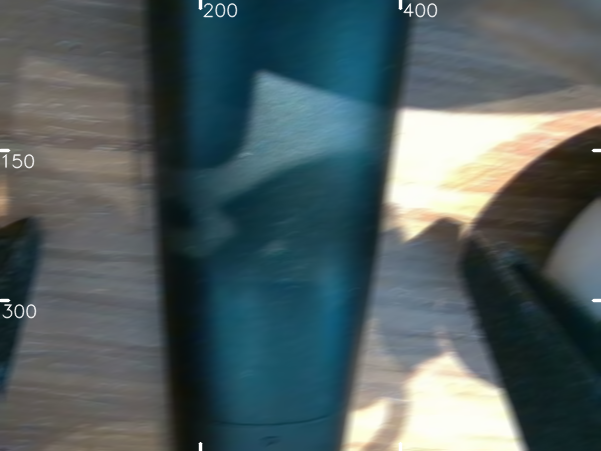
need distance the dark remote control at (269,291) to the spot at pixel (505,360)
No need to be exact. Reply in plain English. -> Estimated: 3 cm.
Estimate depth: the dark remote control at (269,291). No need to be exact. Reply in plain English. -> 7 cm from the camera.
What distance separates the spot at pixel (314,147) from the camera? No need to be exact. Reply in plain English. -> The depth is 8 cm.
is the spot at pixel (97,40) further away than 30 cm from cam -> nope
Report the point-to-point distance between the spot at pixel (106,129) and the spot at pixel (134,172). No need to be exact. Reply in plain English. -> 1 cm
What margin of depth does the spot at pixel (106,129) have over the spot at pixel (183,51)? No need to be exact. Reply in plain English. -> The spot at pixel (106,129) is farther by 5 cm.
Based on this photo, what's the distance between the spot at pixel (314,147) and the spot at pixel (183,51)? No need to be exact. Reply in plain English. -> Somewhere around 2 cm.
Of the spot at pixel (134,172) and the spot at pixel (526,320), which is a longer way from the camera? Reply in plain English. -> The spot at pixel (134,172) is further.
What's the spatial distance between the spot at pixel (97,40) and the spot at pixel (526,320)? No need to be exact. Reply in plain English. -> Approximately 9 cm.
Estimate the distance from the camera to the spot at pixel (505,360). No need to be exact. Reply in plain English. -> Its depth is about 8 cm.
